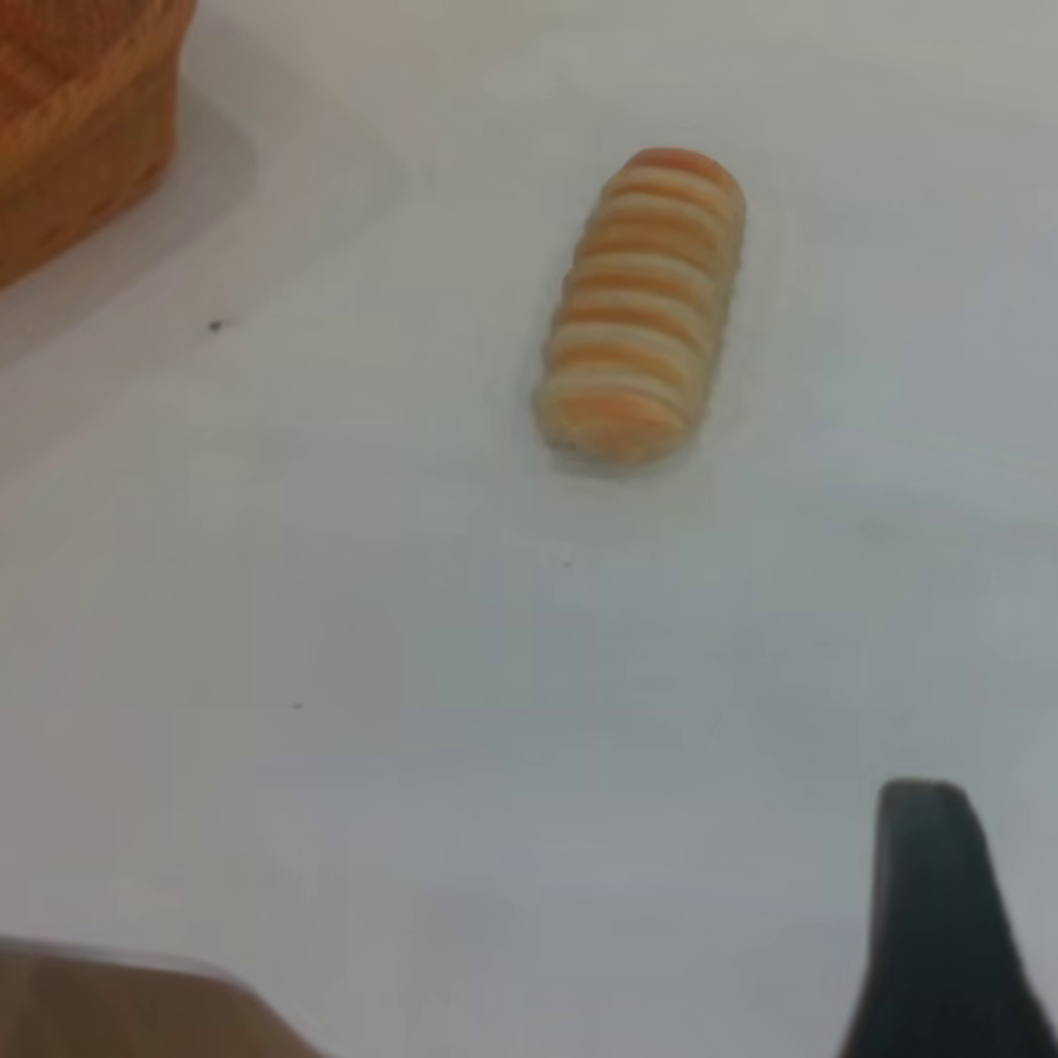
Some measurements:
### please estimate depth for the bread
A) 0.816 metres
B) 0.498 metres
B

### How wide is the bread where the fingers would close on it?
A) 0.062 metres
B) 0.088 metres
A

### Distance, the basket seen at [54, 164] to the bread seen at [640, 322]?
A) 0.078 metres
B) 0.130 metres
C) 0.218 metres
C

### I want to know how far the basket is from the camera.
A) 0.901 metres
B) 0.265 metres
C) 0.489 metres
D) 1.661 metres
C

